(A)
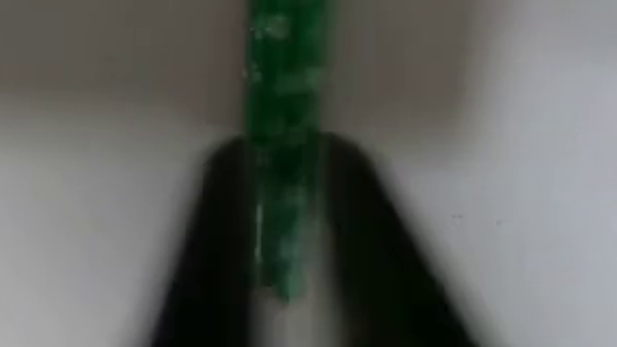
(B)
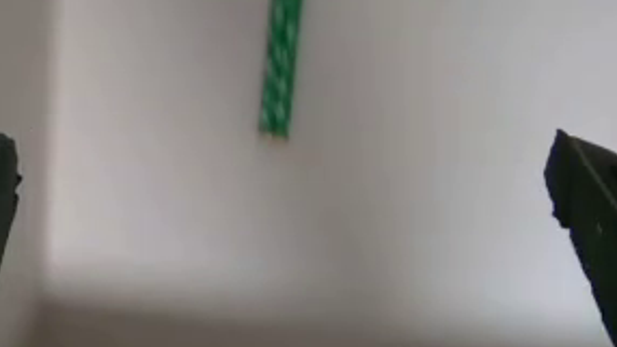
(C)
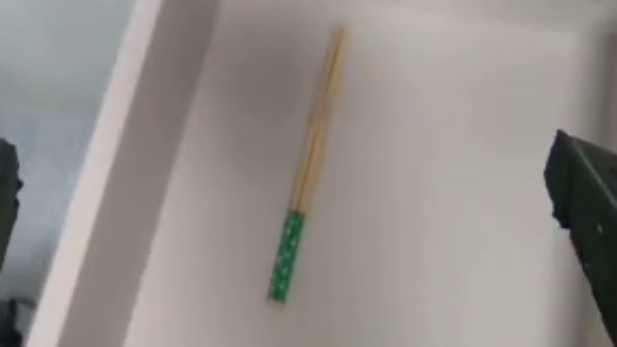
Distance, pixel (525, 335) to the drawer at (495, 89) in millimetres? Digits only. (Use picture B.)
125
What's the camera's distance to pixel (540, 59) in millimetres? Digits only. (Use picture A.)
149
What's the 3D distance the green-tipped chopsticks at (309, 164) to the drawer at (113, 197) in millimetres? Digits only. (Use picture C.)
178
